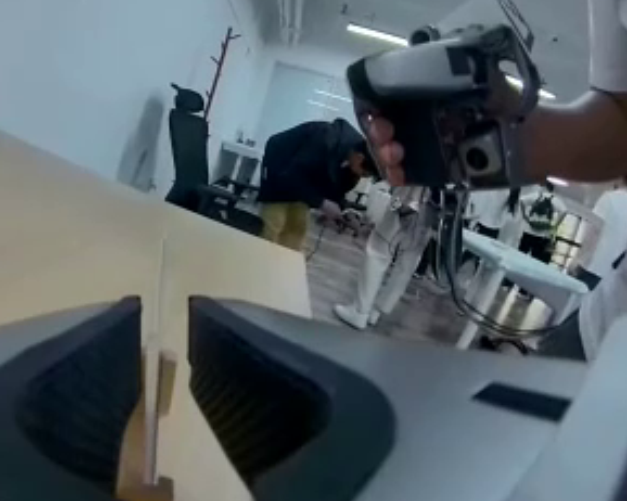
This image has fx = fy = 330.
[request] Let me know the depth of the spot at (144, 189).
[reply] The spot at (144, 189) sits about 2.09 meters away.
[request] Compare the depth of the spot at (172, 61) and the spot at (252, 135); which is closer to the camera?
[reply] The spot at (172, 61) is closer to the camera.
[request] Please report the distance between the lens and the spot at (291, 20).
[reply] It's roughly 3.68 meters from the lens.
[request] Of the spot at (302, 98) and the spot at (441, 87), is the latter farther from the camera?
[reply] No
